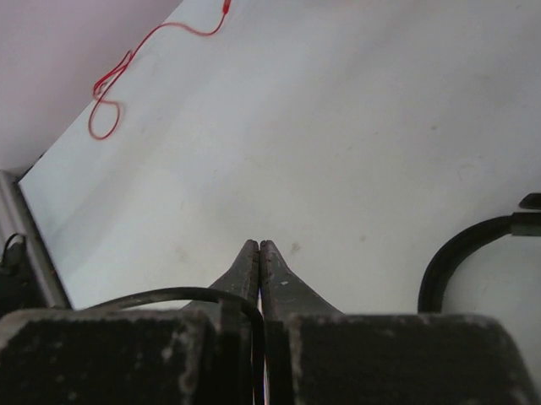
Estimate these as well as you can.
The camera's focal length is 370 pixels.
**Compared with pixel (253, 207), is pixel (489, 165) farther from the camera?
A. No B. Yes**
A

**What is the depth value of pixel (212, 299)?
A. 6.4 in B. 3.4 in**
B

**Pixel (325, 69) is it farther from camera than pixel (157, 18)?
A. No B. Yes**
A

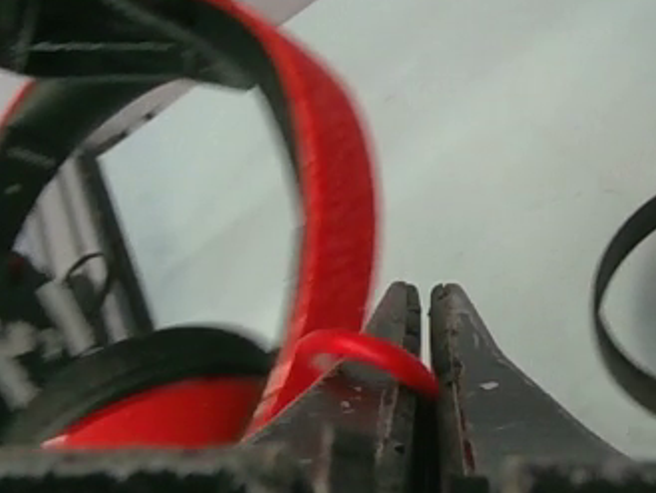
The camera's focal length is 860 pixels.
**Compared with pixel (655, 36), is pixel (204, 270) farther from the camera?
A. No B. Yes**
B

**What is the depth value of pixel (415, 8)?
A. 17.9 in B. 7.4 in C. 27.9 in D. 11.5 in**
C

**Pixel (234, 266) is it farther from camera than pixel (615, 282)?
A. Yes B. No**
A

